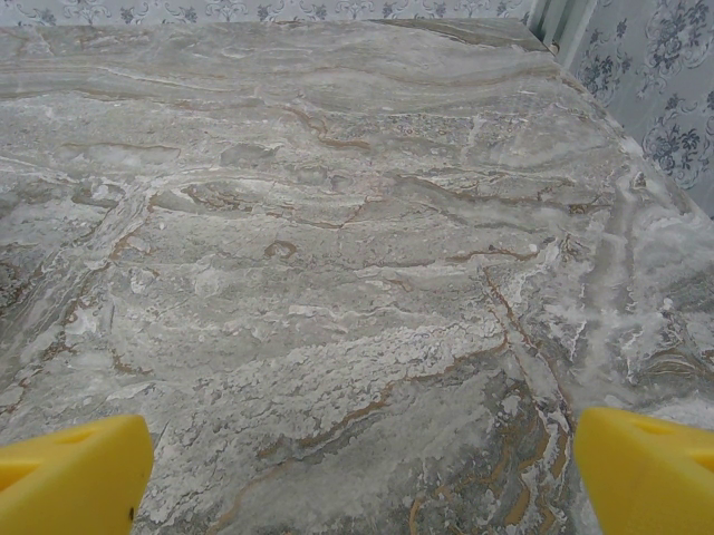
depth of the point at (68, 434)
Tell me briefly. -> 0.082 metres, roughly.
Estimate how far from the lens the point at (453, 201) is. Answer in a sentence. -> It's 0.235 metres away.
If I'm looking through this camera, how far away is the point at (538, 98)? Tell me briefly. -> Estimated at 0.310 metres.
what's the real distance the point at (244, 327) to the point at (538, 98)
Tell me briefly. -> ~0.263 metres
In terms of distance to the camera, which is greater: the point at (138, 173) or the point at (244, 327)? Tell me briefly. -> Looks like the point at (138, 173).
